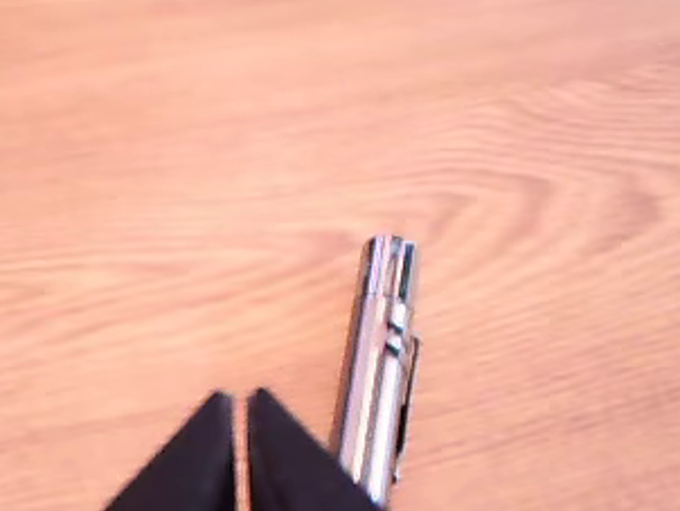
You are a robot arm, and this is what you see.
[request] I need to know which is nearer the camera, the surface at <618, 221> or the surface at <505, 12>.
[reply] Looking at the surface at <618, 221> and the surface at <505, 12>, the camera sits closer to the surface at <618, 221>.
[request] I need to know which is nearer the camera, the surface at <233, 25> or the surface at <622, 300>.
[reply] Looking at the surface at <233, 25> and the surface at <622, 300>, the camera sits closer to the surface at <622, 300>.
[request] I need to know which is nearer the camera, the surface at <577, 365> or the surface at <503, 70>.
[reply] Looking at the surface at <577, 365> and the surface at <503, 70>, the camera sits closer to the surface at <577, 365>.
[request] What's the length of the vector from the surface at <505, 12> to the surface at <503, 70>? Roughly is fine.
[reply] The Euclidean distance from the surface at <505, 12> to the surface at <503, 70> measures 3 centimetres.
[request] the depth at the surface at <638, 140>? Roughly is fine.
[reply] The surface at <638, 140> sits 33 centimetres from the camera.
[request] Kindly provide the distance between the surface at <622, 300> and the surface at <638, 140>. Roughly is fine.
[reply] The actual distance between the surface at <622, 300> and the surface at <638, 140> is close to 6 centimetres.
[request] Length of the straight line joining the surface at <618, 221> and the surface at <233, 25>? Roughly is fine.
[reply] Measured in 3D, the distance from the surface at <618, 221> to the surface at <233, 25> is 15 centimetres.
